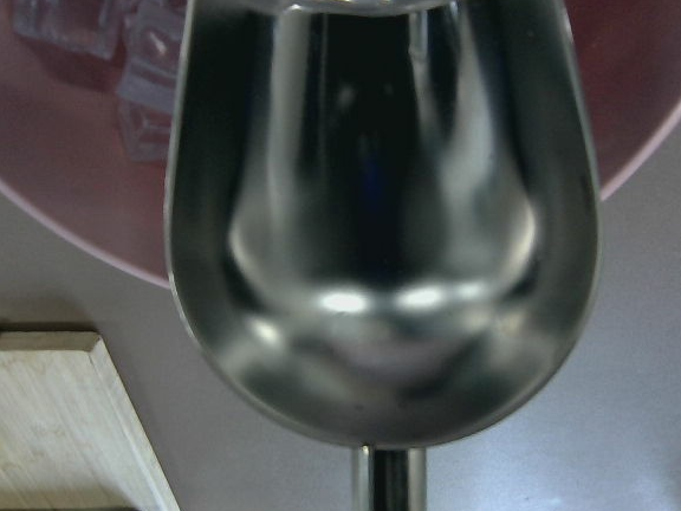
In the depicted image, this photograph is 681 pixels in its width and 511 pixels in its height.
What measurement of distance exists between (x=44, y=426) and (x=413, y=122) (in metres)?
0.32

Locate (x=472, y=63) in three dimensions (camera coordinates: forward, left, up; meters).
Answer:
(0.138, -0.033, 0.048)

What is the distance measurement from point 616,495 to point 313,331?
36.0 cm

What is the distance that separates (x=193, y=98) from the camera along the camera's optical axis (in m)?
0.14

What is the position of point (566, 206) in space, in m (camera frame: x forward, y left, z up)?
(0.139, -0.057, 0.012)

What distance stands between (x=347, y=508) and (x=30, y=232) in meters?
0.29

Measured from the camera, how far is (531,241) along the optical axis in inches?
5.41

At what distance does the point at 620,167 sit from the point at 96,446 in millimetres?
348

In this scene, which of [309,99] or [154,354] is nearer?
[309,99]

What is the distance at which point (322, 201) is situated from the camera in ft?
0.45

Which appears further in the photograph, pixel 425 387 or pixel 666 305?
pixel 666 305

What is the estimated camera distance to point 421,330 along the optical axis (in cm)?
13.3

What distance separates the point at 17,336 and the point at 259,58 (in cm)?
25.7

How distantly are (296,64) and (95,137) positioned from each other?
3.04 inches

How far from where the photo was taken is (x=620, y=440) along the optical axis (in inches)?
13.90

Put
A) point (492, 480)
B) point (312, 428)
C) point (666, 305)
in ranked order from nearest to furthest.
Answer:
point (312, 428) → point (666, 305) → point (492, 480)

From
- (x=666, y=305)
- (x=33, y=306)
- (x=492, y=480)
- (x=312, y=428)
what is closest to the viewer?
(x=312, y=428)

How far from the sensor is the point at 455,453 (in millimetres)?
368

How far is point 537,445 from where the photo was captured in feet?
1.18

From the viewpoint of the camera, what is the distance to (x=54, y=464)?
36.8 cm

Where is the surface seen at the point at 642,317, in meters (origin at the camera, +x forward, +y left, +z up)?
(0.291, -0.161, -0.033)

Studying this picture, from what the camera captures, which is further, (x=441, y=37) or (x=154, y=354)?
(x=154, y=354)

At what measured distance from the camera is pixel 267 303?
13.7 cm
